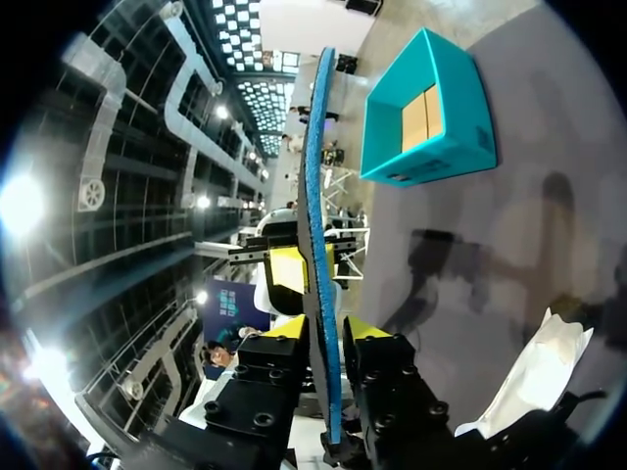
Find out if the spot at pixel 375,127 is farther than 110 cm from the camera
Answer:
No
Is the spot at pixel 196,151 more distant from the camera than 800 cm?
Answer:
No
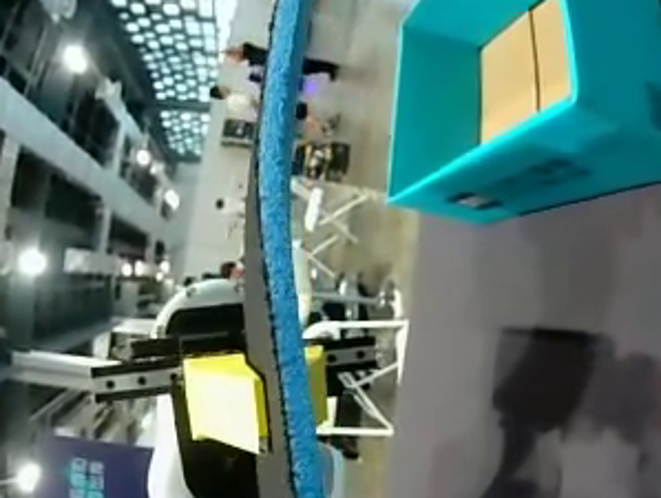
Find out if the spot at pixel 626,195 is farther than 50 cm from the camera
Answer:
No
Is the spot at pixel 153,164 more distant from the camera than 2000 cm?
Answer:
No
